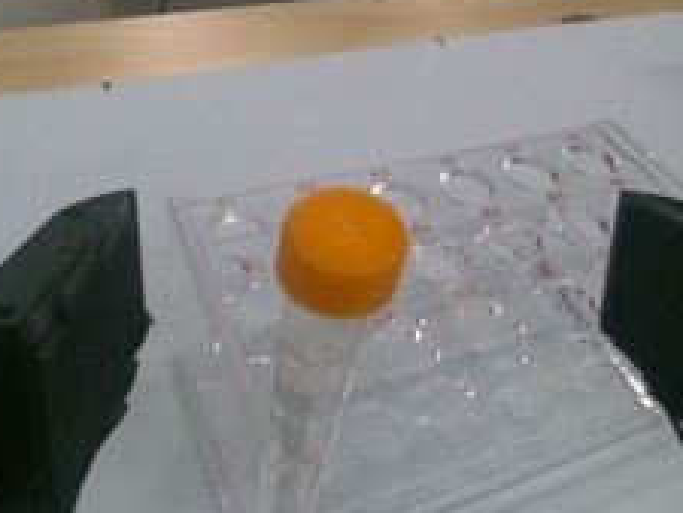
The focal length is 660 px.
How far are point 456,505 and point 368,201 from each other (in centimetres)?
13.0

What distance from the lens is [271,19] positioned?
0.43m

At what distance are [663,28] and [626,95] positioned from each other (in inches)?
4.23

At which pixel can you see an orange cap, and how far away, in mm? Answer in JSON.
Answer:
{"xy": [341, 256], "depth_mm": 104}

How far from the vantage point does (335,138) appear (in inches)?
12.68

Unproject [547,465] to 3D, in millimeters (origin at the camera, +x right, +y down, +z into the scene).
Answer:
(66, 67, 220)

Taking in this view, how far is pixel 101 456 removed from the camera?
0.20m

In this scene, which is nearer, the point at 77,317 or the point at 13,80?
the point at 77,317

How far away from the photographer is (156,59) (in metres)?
0.39

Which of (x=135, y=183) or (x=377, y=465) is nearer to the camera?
(x=377, y=465)

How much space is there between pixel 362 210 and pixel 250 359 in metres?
0.05

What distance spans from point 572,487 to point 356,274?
151mm

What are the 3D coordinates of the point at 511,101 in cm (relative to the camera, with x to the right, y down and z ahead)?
(9.3, -8.6, 36.4)

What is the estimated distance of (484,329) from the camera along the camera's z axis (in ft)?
0.54

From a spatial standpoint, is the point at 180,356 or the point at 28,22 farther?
the point at 28,22

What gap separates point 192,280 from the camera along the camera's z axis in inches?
6.36

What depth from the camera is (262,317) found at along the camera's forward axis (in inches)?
6.16

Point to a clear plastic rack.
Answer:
(490, 365)

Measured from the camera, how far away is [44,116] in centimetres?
30.2
